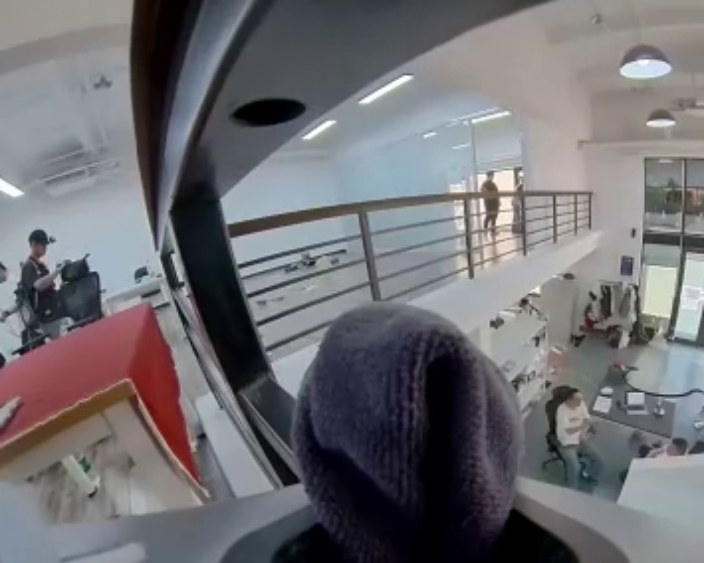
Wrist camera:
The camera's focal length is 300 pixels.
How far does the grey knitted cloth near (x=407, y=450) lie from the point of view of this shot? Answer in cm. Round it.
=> 9 centimeters
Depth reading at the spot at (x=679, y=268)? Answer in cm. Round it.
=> 329 centimeters
